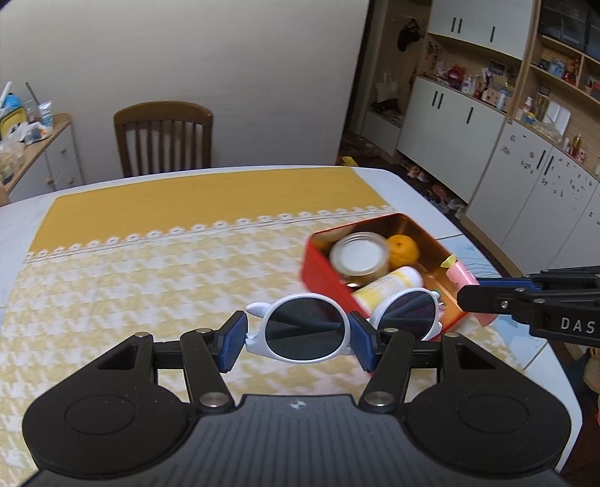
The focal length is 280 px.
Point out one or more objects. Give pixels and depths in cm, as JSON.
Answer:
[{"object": "red tin", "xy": [323, 270], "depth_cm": 31.0}, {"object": "yellow patterned cloth", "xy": [130, 270], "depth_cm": 33.4}]

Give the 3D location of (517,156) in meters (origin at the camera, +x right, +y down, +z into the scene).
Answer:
(1.529, -0.648, 1.423)

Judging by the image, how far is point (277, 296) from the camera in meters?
0.344

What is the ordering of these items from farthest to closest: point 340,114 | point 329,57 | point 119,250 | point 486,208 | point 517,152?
point 486,208, point 517,152, point 340,114, point 329,57, point 119,250

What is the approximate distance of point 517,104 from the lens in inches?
52.49

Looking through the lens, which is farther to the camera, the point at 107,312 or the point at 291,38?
the point at 291,38

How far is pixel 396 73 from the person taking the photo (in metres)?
2.547

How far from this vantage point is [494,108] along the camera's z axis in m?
1.492

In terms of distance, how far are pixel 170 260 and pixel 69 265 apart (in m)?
0.170

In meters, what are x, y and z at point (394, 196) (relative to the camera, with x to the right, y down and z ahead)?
(0.215, -0.118, 0.589)

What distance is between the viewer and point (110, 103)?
836 millimetres

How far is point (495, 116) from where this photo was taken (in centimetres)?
149.4

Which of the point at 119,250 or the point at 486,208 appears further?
the point at 486,208

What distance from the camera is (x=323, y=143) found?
1.382m

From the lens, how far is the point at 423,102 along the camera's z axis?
2082mm

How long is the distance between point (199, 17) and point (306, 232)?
3.288ft

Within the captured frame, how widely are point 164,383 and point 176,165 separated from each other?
1.038 meters

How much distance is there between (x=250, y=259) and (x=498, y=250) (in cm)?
207.3
